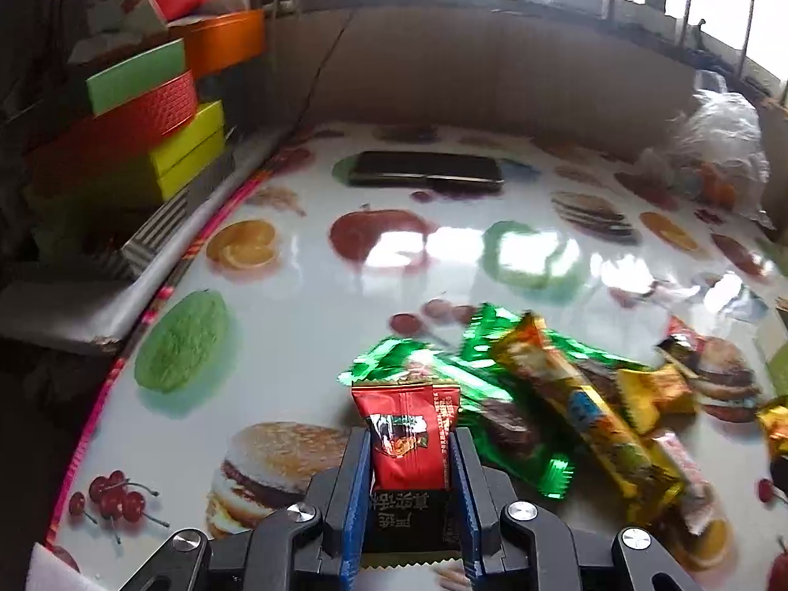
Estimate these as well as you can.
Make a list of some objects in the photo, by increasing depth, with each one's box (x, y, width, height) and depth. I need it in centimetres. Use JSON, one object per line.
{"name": "green foil snack packet", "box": [338, 337, 237, 162], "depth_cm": 17.9}
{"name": "green foil snack packet", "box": [459, 303, 191, 110], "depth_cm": 23.9}
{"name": "yellow box", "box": [34, 101, 190, 114], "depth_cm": 28.8}
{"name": "black smartphone", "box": [349, 151, 155, 41], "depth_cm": 37.5}

